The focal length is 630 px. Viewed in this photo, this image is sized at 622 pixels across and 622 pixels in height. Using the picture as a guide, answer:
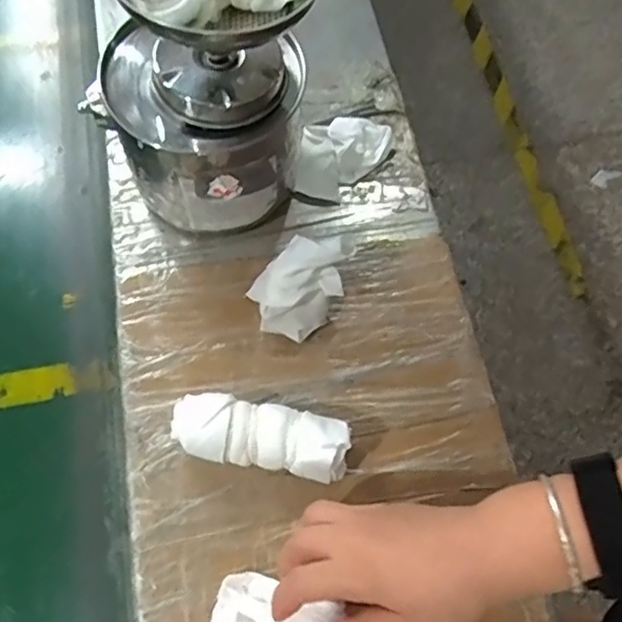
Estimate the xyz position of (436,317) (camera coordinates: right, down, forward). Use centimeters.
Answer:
(9.8, 0.5, 49.1)

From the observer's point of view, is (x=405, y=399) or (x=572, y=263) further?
(x=572, y=263)

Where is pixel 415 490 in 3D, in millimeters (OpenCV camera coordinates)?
(72, 125, 435)

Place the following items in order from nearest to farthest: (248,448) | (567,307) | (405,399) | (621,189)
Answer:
(248,448), (405,399), (567,307), (621,189)

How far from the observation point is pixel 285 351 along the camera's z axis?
47.2cm

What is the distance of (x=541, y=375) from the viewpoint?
1.211m

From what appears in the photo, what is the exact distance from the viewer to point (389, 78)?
58.7 centimetres

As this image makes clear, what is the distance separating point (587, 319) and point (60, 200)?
1111 mm

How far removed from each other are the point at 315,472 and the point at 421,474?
0.081 metres

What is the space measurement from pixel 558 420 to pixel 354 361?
82.9 cm

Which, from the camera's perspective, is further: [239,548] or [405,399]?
[405,399]

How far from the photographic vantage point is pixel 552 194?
4.876 feet

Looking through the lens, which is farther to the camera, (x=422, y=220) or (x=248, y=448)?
(x=422, y=220)

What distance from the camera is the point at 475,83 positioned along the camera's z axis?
1649 millimetres

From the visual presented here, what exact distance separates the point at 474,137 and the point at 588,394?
685 millimetres

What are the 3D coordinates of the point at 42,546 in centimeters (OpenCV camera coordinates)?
(-19.1, 16.8, 44.5)

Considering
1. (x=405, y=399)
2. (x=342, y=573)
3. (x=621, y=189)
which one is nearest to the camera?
(x=342, y=573)

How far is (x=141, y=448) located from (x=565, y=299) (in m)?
1.175

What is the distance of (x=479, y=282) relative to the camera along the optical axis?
4.273 feet

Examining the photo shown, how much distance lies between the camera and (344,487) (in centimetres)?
43.2

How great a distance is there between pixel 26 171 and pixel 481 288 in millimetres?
958

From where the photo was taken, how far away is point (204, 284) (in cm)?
49.7

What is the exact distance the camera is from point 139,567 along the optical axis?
16.21 inches
